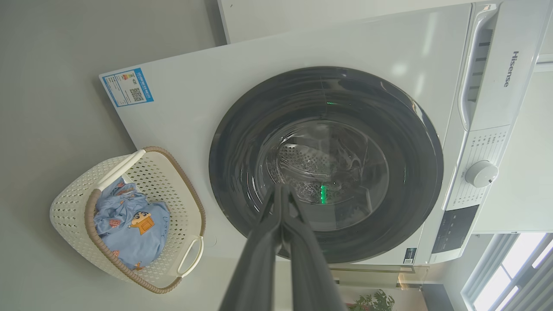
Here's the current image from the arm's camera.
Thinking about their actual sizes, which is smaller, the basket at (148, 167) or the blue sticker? the blue sticker
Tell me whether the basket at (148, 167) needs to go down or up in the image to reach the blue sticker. up
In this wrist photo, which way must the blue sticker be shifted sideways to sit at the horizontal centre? right
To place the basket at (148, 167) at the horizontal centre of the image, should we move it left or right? right
